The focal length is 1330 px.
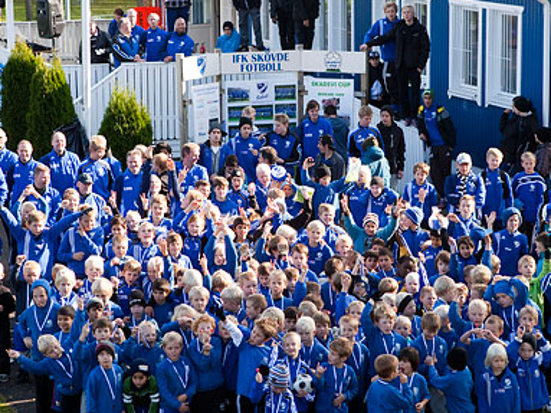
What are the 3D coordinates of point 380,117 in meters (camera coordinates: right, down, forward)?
(1.55, -1.32, 19.62)

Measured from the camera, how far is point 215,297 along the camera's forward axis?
12883 mm

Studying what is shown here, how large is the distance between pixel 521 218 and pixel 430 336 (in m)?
4.50

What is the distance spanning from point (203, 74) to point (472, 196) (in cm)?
657

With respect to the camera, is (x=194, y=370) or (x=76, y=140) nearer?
(x=194, y=370)

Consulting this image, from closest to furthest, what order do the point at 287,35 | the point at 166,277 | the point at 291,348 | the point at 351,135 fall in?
the point at 291,348
the point at 166,277
the point at 351,135
the point at 287,35

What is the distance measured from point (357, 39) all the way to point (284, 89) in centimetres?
301

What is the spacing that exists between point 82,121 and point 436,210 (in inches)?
338

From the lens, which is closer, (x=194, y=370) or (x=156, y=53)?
(x=194, y=370)

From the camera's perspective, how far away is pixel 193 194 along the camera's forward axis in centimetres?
1473

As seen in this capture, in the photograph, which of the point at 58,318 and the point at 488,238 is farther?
the point at 488,238

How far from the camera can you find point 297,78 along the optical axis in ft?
68.4

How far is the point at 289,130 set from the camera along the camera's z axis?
19.6 meters

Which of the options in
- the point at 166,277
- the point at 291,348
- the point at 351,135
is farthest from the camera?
the point at 351,135

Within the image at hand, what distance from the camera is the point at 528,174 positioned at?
16.1 m

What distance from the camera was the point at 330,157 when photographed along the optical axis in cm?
1767

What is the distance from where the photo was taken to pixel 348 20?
78.4ft

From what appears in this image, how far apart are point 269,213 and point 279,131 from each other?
3.53 m

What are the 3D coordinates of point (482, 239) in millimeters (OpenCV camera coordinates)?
(2272, 363, 14559)

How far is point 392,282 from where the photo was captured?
12399mm

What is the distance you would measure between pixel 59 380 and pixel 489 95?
10277 mm

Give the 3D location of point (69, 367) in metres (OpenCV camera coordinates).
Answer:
(-1.78, 1.40, 11.57)

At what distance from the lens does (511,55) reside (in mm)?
19453
